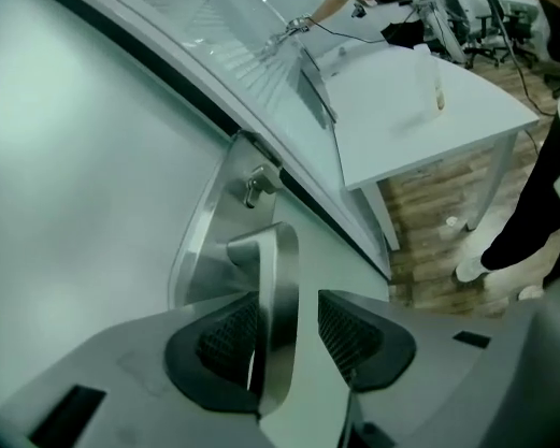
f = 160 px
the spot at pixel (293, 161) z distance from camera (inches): 9
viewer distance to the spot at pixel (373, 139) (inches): 15
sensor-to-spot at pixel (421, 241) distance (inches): 28
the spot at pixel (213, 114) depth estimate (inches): 6
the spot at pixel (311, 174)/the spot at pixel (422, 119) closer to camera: spot at pixel (311, 174)
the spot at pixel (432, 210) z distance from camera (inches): 28
